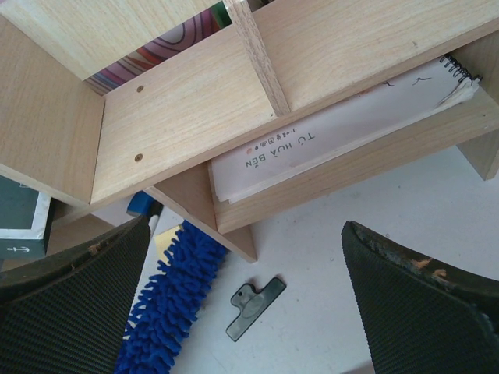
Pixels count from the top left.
<question>What distance along the pointing axis separates the jaws from the spiral notebook at (439, 85), in cm?</question>
<answer>roughly 19.6 centimetres</answer>
<question>How far left/right must the TCP travel to sit in line with the bookshelf at (164, 124), in cm?</question>
<answer>left by 7.6 centimetres</answer>
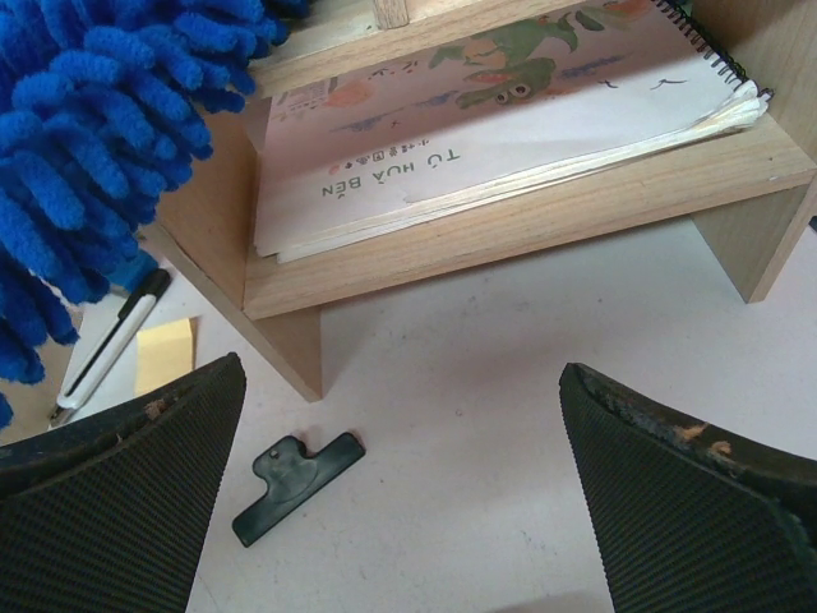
<question>What distance along the pointing axis separates the jaws from the bookshelf at (744, 185), in cm?</question>
<answer>roughly 13.2 centimetres</answer>
<question>How far left/right must the TCP travel to sit in line with the spiral notebook at (520, 107), in cm?</question>
<answer>right by 6.7 centimetres</answer>
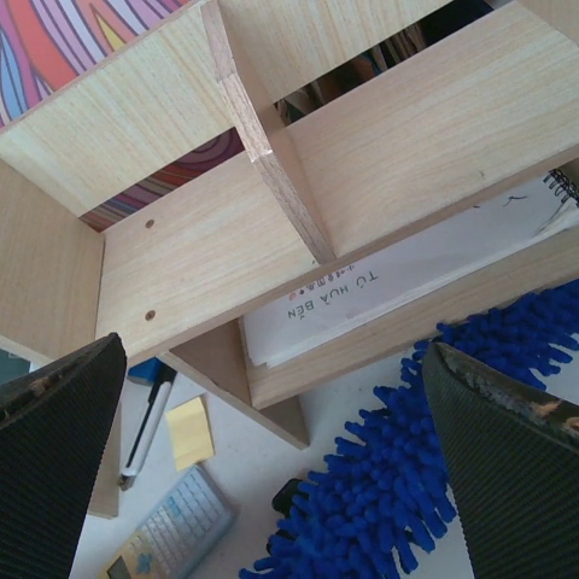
<question>What distance along the pointing axis separates the jaws from the white notebook at (485, 234), in cm?</question>
<answer>roughly 19.2 centimetres</answer>
<question>How far left/right must the TCP travel to sit in line with the calculator at (192, 518), in cm?</question>
<answer>left by 8.9 centimetres</answer>
